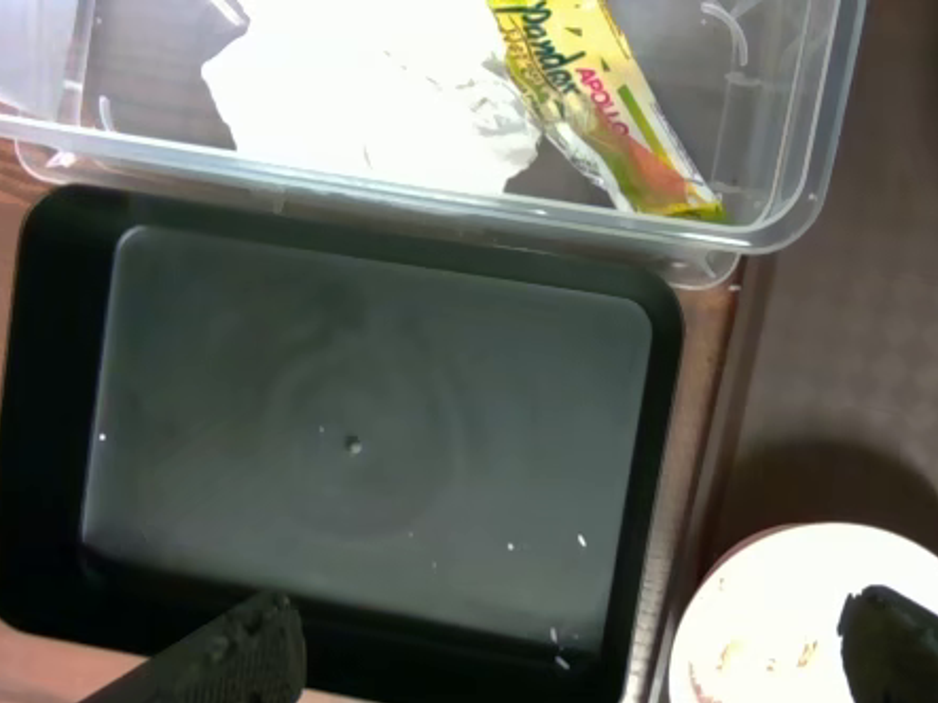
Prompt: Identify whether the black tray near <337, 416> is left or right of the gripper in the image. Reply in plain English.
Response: For alignment with the black tray near <337, 416>, the direction of travel is left.

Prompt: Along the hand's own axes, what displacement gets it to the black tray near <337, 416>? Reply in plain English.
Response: The fingertips will meet the black tray near <337, 416> after a gripper-frame move of 0.102m left, 0.078m down and 0.201m forward.

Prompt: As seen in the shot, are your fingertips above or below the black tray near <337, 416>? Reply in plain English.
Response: The fingertips appear below the black tray near <337, 416> in the shot.

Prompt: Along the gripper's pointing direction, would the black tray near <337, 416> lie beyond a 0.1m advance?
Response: yes

